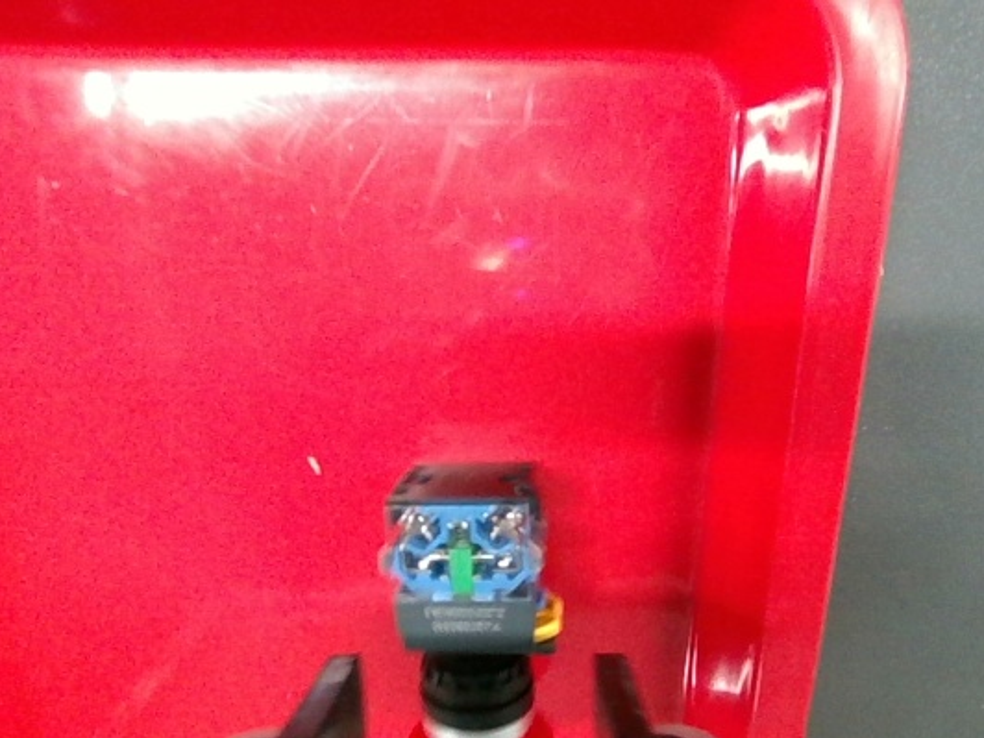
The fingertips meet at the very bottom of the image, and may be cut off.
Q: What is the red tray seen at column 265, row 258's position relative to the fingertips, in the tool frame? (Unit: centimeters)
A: 5.0 left, 10.7 up, 1.3 forward
